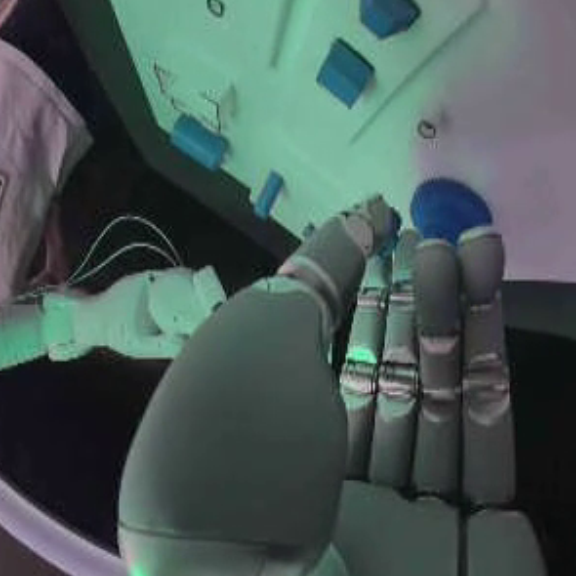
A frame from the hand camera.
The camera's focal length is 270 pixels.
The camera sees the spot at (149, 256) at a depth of 30 inches.
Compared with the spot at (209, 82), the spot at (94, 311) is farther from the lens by 9 inches.
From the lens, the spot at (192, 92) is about 8 inches away.
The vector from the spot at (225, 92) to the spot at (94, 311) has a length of 16 inches.
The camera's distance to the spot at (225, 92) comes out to 7 inches.
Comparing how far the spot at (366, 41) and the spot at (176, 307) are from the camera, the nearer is the spot at (366, 41).
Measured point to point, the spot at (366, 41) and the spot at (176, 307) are 13 inches apart.
